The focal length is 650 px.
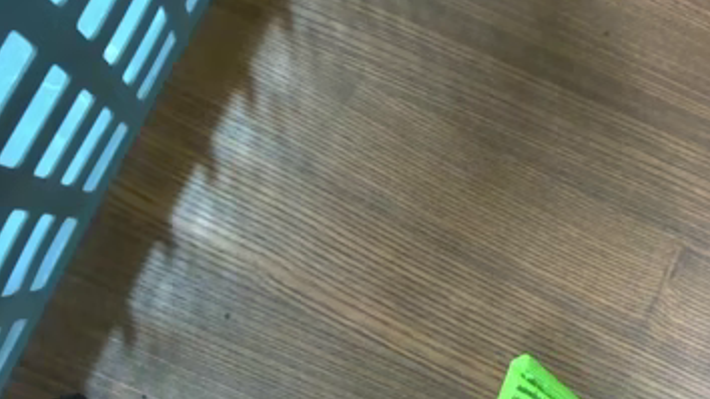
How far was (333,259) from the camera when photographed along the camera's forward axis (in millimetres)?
282

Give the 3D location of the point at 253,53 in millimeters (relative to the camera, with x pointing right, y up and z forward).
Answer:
(-44, 65, 294)

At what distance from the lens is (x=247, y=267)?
0.923 ft

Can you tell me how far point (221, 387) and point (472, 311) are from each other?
109 mm

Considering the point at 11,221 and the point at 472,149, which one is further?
the point at 472,149

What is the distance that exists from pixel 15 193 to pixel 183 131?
117mm

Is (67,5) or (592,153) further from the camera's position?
(592,153)

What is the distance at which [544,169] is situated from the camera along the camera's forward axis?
0.286m

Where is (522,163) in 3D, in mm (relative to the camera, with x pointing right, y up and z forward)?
(76, 16, 287)

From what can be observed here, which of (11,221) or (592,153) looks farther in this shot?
(592,153)

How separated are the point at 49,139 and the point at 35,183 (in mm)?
14

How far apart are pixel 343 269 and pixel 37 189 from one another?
0.418ft

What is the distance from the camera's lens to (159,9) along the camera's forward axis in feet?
0.704

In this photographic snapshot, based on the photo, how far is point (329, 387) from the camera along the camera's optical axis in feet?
0.900

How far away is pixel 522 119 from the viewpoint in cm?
29.0

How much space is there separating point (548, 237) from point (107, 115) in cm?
18.2

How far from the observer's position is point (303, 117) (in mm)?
290

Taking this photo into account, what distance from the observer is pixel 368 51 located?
0.965 ft

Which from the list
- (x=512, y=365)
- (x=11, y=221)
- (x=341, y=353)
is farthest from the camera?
(x=341, y=353)

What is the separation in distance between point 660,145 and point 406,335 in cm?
14.6

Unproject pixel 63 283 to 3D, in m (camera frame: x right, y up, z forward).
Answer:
(-0.118, -0.035, 0.281)

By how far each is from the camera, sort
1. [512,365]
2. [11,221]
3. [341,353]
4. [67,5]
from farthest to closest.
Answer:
[341,353], [512,365], [11,221], [67,5]

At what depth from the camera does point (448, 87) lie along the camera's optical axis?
0.957 ft
